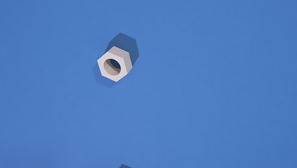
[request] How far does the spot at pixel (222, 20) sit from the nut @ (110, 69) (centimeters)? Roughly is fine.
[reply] 7cm.
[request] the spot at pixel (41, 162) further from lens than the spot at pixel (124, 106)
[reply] Yes.
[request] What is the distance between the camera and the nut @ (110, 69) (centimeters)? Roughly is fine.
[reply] 15cm.
